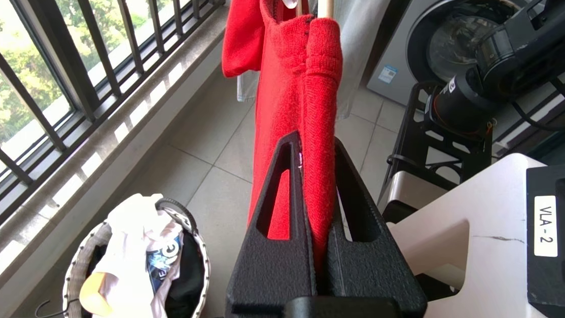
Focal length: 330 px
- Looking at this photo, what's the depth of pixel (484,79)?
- 46.7 cm
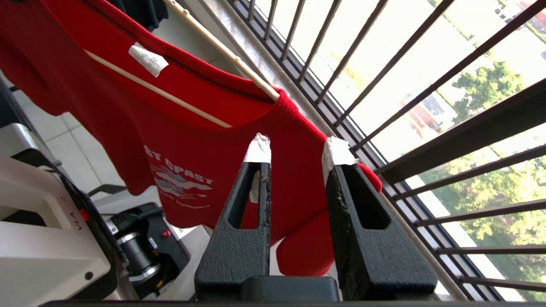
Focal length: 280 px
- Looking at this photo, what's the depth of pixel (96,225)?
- 47.0 cm
